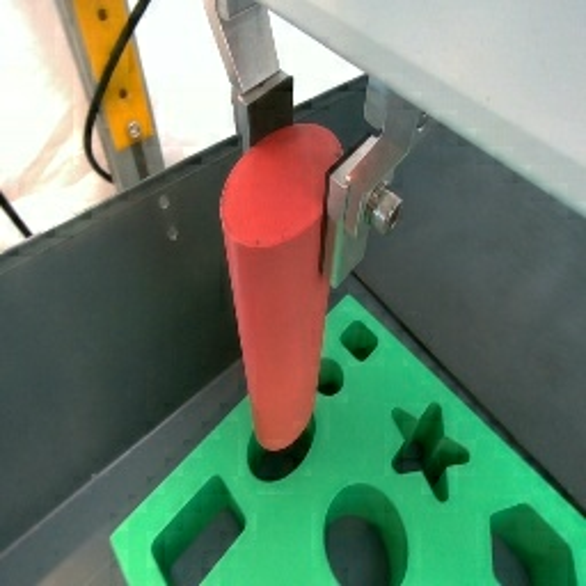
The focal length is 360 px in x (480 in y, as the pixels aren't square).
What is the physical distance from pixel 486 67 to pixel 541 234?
0.979ft

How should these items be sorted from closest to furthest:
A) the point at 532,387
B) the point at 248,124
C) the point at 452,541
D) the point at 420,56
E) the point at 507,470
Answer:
the point at 420,56
the point at 248,124
the point at 452,541
the point at 507,470
the point at 532,387

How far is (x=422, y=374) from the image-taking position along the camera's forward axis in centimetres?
28.3

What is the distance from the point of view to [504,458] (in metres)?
0.249

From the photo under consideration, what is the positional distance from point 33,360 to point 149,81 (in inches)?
7.77

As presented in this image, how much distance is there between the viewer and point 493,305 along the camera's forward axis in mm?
319

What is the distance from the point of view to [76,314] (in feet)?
0.806

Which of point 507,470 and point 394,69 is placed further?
point 507,470

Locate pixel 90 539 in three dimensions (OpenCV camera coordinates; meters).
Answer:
(-0.146, 0.138, 0.264)

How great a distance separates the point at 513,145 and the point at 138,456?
0.310 meters

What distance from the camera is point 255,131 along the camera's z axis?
0.451ft

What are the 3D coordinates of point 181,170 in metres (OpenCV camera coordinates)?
(-0.077, -0.068, 0.262)

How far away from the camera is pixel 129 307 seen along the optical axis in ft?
0.878

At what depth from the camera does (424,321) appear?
0.354m

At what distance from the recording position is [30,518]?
0.265m

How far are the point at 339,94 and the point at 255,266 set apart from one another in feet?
0.799

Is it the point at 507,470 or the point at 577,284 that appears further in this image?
the point at 577,284

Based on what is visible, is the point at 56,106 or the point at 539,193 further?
the point at 539,193

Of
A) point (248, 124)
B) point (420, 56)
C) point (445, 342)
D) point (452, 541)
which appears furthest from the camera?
point (445, 342)

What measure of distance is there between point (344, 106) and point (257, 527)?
10.80 inches

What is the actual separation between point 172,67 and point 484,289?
1.053 ft

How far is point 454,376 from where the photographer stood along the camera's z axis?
0.333 meters

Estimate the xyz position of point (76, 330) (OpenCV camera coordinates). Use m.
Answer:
(-0.147, 0.020, 0.249)
